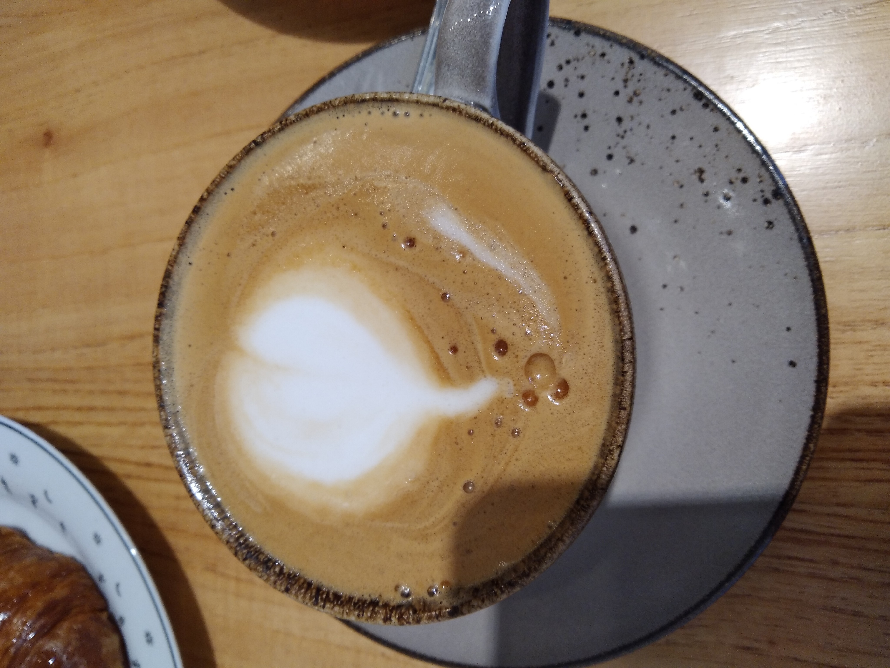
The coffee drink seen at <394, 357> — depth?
Roughly 12.0 cm.
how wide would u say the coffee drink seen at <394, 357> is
Roughly 8.5 cm.
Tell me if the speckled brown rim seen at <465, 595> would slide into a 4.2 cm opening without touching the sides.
No.
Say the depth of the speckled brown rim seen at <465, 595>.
Roughly 10.9 cm.
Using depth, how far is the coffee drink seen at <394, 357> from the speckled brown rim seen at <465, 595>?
Roughly 4.2 cm.
